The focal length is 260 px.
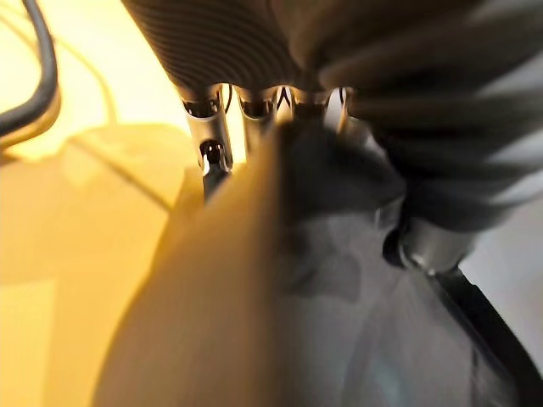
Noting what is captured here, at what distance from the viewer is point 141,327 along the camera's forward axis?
0.253 ft

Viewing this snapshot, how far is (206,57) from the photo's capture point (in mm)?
62

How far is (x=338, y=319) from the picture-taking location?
0.08 meters

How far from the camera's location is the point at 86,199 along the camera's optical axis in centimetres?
9.8

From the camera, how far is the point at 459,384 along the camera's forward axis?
0.264 feet

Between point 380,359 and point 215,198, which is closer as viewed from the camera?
point 380,359

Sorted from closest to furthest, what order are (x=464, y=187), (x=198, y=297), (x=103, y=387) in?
(x=464, y=187), (x=198, y=297), (x=103, y=387)

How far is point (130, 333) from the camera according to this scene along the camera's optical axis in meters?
0.09

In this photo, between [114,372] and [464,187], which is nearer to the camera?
[464,187]

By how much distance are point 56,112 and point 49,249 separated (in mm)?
59

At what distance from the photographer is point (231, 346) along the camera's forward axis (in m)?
0.07

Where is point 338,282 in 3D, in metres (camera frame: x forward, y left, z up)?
(0.080, -0.018, -0.022)

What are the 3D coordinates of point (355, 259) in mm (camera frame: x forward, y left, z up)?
(82, -24, -16)

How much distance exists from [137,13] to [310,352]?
9.9 cm

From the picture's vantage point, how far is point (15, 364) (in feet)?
0.35

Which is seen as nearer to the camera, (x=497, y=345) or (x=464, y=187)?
(x=464, y=187)

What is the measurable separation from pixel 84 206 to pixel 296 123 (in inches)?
3.38

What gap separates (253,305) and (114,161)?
83mm

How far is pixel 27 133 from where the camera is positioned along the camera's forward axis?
0.335 ft

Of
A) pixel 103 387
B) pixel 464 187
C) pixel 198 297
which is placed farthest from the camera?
pixel 103 387

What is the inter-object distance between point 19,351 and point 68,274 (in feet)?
0.19

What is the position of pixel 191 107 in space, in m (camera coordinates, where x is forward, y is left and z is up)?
(0.087, 0.030, 0.035)

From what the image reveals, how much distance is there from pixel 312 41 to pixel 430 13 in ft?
0.06
